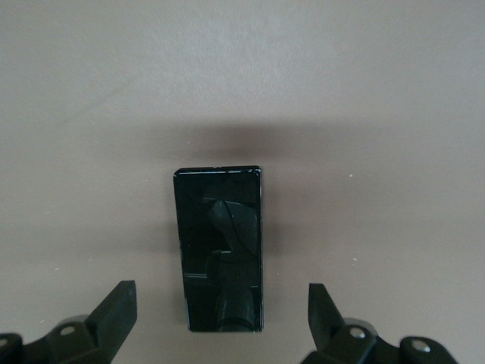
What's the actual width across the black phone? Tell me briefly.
Roughly 6.8 centimetres.
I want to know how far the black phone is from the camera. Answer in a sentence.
I'd say 23.9 centimetres.
